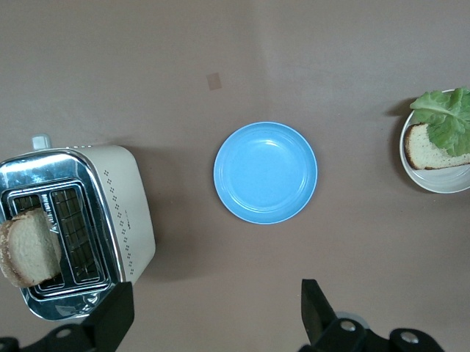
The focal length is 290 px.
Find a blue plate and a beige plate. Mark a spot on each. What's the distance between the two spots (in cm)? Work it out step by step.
Blue plate: at (266, 171), depth ~ 55.9 cm
Beige plate: at (441, 180), depth ~ 56.0 cm
Gap across the image ~ 34.8 cm
Depth gap = 56.0 - 55.9 = 0.1 cm
Total distance = sqrt(gap across the image**2 + depth gap**2) = sqrt(34.8**2 + 0.1**2) = 34.8 cm
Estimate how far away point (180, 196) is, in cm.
57.3
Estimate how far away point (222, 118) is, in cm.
55.1
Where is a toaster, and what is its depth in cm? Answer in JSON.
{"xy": [121, 198], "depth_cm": 44.3}
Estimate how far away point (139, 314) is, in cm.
61.2
